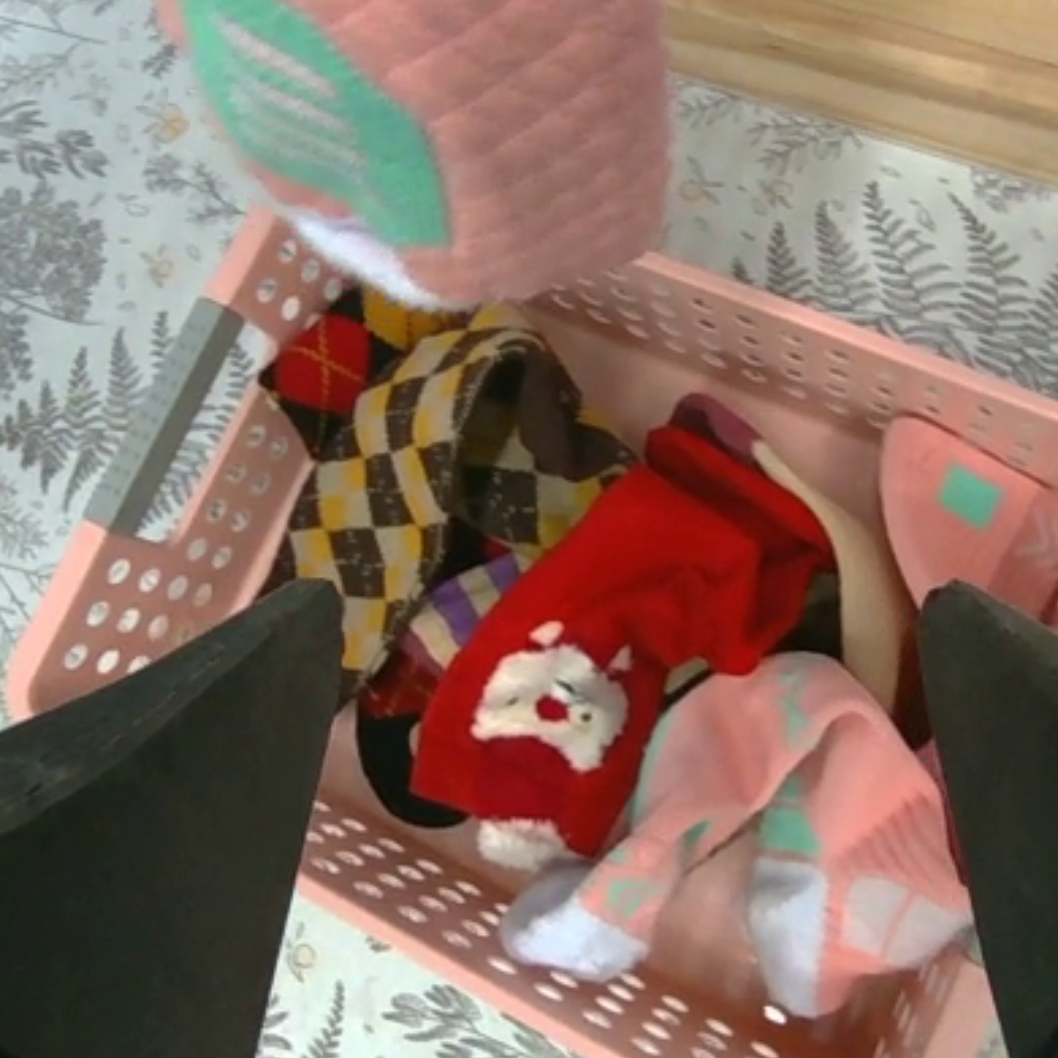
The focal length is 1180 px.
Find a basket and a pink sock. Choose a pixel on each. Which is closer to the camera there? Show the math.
Basket: pixel (660, 332), depth ~ 40.0 cm
Pink sock: pixel (858, 899), depth ~ 30.7 cm
Compare the depths: 30.7 < 40.0
Closer to the camera: pink sock
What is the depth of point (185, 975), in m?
0.100
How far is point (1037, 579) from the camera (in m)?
0.371
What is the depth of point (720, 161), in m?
0.448
